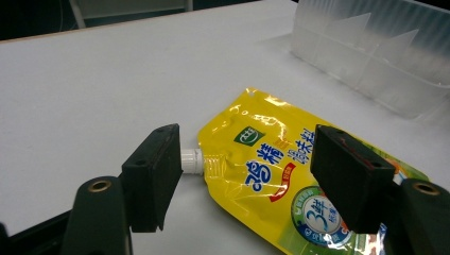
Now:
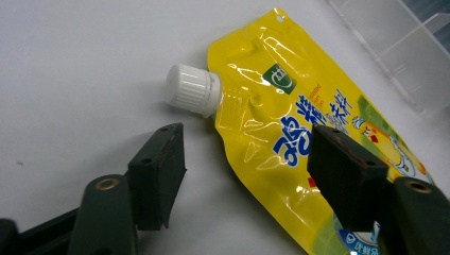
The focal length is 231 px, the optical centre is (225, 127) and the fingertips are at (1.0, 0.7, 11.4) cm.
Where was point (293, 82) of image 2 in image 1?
[259, 136]
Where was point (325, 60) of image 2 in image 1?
[291, 110]
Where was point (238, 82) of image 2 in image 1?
[217, 148]
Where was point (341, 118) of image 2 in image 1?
[306, 149]
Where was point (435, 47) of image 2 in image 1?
[391, 68]
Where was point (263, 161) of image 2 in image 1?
[238, 193]
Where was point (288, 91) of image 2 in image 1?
[251, 144]
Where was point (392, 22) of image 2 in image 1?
[350, 60]
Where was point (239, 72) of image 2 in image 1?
[219, 142]
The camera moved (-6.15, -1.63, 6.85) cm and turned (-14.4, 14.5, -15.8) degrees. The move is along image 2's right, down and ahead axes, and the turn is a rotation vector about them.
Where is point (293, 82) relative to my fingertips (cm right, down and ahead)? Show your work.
Match in image 1: (259, 136)
Lens distortion: small
Without the rotation = (259, 136) rotated by (14.4, -14.5, 15.8) degrees = (205, 79)
Shift in x = 205 - 293 = -88 px
Pixels from centre = 205 - 225 = -20 px
Depth = (focal length * move right - pixels from centre * move ahead) / shift = (231 * (-6.15) - (-20) * 6.85) / (-88) = (-1420.65 - (-137)) / (-88) = -1283.65 / (-88) = 14.6 cm
Right of the camera = (x - centre x) * depth / focal length = (293 - 225) * 14.6 / 231 = 4.3 cm
Down from the camera = (y - centre y) * depth / focal length = (82 - 127) * 14.6 / 231 = -2.8 cm
Offset = (right, down, depth) - fingertips = (4.3, -2.8, 14.6) - (1.0, 0.7, 11.4) = (3.3, -3.5, 3.2) cm
Is that point where the fingertips would close? no
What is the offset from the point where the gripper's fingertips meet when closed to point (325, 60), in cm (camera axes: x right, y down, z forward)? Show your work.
Match in image 1: (291, 110)
Lens distortion: small
Without the rotation = (291, 110) rotated by (14.4, -14.5, 15.8) degrees = (243, 63)
Shift in x = 243 - 325 = -82 px
Pixels from centre = 243 - 225 = 18 px
Depth = (focal length * move right - pixels from centre * move ahead) / shift = (231 * (-6.15) - 18 * 6.85) / (-82) = (-1420.65 - 123.3) / (-82) = -1543.95 / (-82) = 18.8 cm
Right of the camera = (x - centre x) * depth / focal length = (325 - 225) * 18.8 / 231 = 8.1 cm
Down from the camera = (y - centre y) * depth / focal length = (60 - 127) * 18.8 / 231 = -5.5 cm
Offset = (right, down, depth) - fingertips = (8.1, -5.5, 18.8) - (1.0, 0.7, 11.4) = (7.1, -6.2, 7.4) cm
Is that point where the fingertips would close? no
